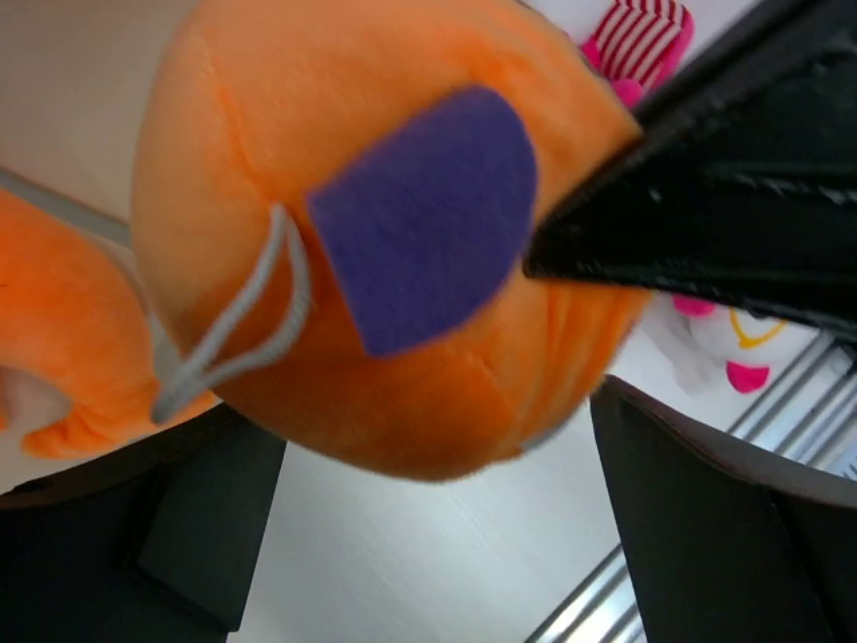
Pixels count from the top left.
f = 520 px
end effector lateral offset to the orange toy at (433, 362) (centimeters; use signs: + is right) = -0.1
